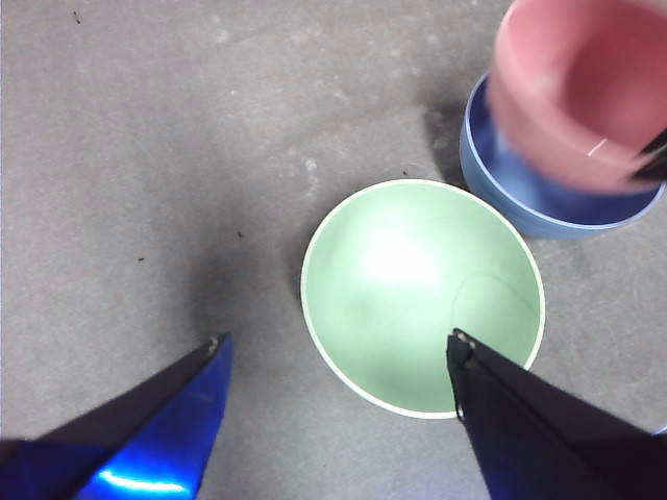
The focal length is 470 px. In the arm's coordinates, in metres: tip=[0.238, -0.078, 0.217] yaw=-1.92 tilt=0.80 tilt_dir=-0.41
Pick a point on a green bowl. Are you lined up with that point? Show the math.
Green bowl: at (422, 297)
Where the gripper would land if it went straight down: (321, 422)
Error right in the picture ~ 0.074 m
Error up in the picture ~ 0.088 m
Picture right, in the arm's axes = (cos(yaw), sin(yaw)) = (cos(-1.92), sin(-1.92)) = (-0.342, -0.940)
Picture up, in the arm's axes = (-sin(yaw), cos(yaw)) = (0.940, -0.342)
Move = error right * picture right + error up * picture up = 0.074 * (-0.342, -0.940) + 0.088 * (0.940, -0.342) = (0.057, -0.100) m
Goal = tip + move = (0.238, -0.078) + (0.057, -0.100) = (0.295, -0.178) m
Length of the move = sqrt(0.057**2 + (-0.100)**2) = 0.115 m
Lined up (within 0.02 m)? 0.115 >= 0.02, so no
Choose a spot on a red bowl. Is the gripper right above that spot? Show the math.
Red bowl: at (573, 89)
Where the gripper would land if it went straight down: (321, 422)
Error right in the picture ~ 0.191 m
Error up in the picture ~ 0.240 m
Picture right, in the arm's axes = (cos(yaw), sin(yaw)) = (cos(-1.92), sin(-1.92)) = (-0.342, -0.940)
Picture up, in the arm's axes = (-sin(yaw), cos(yaw)) = (0.940, -0.342)
Move = error right * picture right + error up * picture up = 0.191 * (-0.342, -0.940) + 0.240 * (0.940, -0.342) = (0.160, -0.262) m
Goal = tip + move = (0.238, -0.078) + (0.160, -0.262) = (0.398, -0.340) m
Length of the move = sqrt(0.160**2 + (-0.262)**2) = 0.307 m
Lined up (within 0.02 m)? 0.307 >= 0.02, so no
